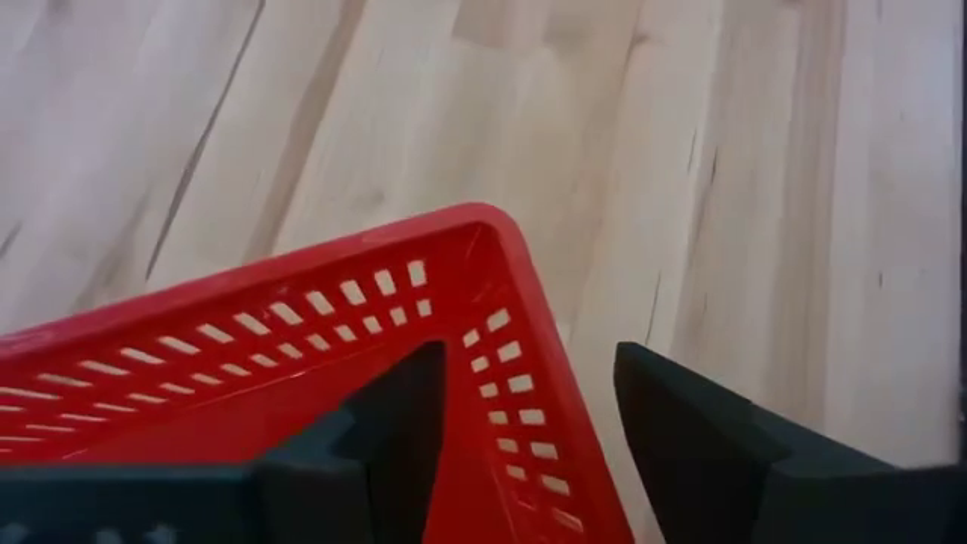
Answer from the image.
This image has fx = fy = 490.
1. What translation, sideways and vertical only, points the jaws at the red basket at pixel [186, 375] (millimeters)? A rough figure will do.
Left: 103 mm, then down: 24 mm
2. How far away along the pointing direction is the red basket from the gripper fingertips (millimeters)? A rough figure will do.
33 mm
